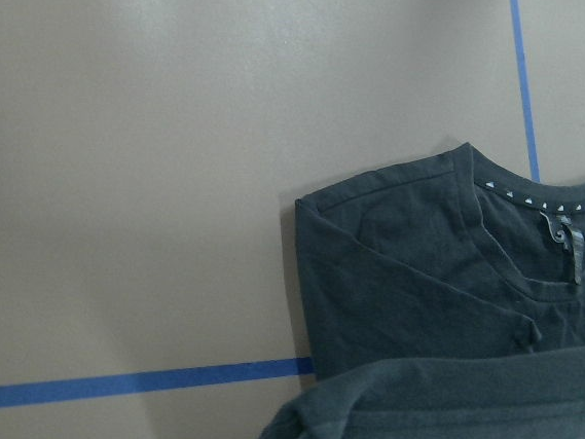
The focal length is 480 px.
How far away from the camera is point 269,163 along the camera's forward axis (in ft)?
0.985

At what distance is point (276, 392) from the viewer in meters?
0.278

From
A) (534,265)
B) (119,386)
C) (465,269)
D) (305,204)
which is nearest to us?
(119,386)

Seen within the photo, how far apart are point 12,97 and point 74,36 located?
0.158ft

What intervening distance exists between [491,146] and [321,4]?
17.5 cm

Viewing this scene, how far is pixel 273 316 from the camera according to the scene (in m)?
0.285

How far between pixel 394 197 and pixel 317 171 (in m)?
0.059

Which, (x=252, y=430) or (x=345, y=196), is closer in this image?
(x=252, y=430)

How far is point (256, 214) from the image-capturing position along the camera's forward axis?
0.955ft

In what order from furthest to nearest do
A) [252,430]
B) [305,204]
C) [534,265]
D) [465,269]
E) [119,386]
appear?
[534,265], [465,269], [305,204], [252,430], [119,386]

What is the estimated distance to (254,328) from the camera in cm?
27.9

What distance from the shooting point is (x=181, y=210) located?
273mm

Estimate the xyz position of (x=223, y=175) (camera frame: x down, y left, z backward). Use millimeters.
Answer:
(-27, 41, -287)

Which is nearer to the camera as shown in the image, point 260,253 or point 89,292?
point 89,292

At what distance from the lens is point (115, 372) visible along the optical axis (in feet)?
0.808

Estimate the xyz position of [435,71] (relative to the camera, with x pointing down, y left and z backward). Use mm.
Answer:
(-115, -111, -371)

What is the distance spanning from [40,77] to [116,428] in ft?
0.611

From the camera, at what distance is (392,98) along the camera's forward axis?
0.349 metres

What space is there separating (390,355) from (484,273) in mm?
103

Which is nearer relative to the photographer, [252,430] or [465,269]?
[252,430]

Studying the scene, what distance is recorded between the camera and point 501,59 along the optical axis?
15.92 inches

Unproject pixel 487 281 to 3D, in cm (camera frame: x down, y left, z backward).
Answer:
(4.6, -14.5, -35.6)

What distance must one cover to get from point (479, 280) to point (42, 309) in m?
0.285
